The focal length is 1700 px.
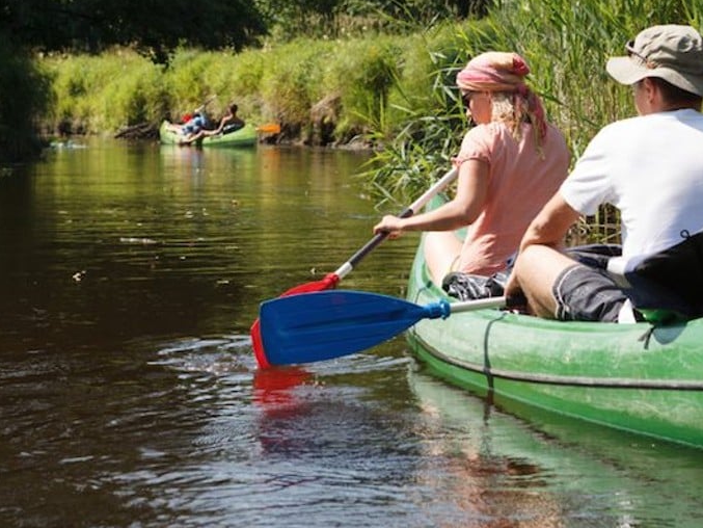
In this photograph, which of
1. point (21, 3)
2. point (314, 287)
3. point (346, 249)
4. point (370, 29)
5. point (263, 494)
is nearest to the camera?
point (263, 494)

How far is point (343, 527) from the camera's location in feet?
15.1

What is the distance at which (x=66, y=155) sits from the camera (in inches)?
1128

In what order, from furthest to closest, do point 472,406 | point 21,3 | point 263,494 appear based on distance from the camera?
1. point 21,3
2. point 472,406
3. point 263,494

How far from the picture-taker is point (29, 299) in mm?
9219

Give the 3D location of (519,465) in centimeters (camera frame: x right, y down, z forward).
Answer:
(54, 64, 542)

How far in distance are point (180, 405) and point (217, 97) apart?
3111cm

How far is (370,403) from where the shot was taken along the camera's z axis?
6481 mm

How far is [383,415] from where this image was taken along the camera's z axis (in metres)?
6.24

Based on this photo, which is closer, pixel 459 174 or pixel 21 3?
pixel 459 174

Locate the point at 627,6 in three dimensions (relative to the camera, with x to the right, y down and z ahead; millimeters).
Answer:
(1562, -1454, 9566)

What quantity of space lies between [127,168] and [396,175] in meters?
12.8

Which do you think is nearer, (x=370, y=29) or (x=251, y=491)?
(x=251, y=491)

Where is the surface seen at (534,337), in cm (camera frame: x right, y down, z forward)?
(66, 27, 616)

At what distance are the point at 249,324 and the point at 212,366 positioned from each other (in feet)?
3.61

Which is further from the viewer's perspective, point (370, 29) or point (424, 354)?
point (370, 29)

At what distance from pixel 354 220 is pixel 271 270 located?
3720 mm

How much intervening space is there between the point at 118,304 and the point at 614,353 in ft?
13.3

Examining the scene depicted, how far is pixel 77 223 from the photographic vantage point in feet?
46.2

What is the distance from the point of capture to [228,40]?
28.9 meters

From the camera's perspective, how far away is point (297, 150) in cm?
3065

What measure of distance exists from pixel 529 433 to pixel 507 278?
1.05 metres

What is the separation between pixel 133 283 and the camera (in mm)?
9983
